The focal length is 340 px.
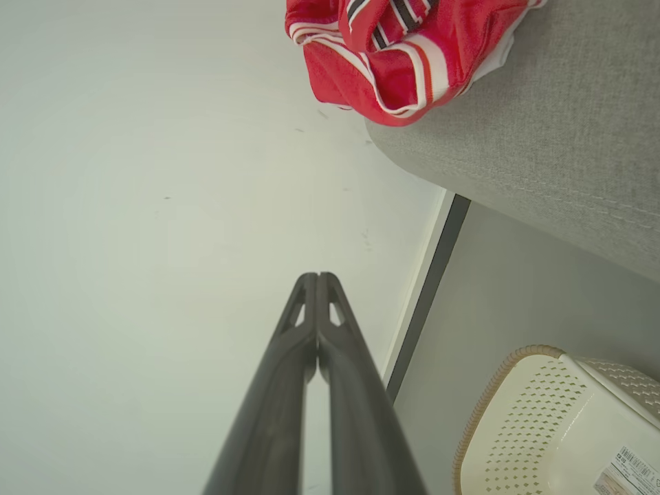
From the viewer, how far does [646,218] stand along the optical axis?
0.14 metres

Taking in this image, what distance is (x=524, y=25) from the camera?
0.568 feet

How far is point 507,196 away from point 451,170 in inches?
2.48

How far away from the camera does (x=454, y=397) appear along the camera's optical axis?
67.7cm

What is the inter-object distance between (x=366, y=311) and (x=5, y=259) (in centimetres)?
69.8

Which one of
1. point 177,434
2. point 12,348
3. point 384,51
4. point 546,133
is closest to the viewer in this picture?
point 546,133

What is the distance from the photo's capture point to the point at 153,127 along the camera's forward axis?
0.54 m

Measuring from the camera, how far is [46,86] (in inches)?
19.32

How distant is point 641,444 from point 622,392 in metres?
0.16

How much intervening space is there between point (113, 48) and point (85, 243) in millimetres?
323

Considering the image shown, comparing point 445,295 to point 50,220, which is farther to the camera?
point 445,295

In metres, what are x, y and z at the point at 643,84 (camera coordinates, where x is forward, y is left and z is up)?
(0.123, -0.116, 0.061)

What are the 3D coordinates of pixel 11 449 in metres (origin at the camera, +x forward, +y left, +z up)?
(0.734, 0.778, -0.489)

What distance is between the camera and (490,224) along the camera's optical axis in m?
0.63

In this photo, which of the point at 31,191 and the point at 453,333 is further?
the point at 453,333

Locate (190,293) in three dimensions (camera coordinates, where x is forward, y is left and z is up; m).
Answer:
(0.666, 0.283, -0.094)

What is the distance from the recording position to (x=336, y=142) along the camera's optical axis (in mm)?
602

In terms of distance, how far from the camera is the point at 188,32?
0.50 meters

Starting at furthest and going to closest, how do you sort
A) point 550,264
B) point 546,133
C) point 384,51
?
1. point 550,264
2. point 384,51
3. point 546,133

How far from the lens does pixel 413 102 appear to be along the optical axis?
0.648ft

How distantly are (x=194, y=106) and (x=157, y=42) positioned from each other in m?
0.10

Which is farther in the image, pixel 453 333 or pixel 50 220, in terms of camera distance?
pixel 453 333

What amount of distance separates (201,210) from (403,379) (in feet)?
2.12
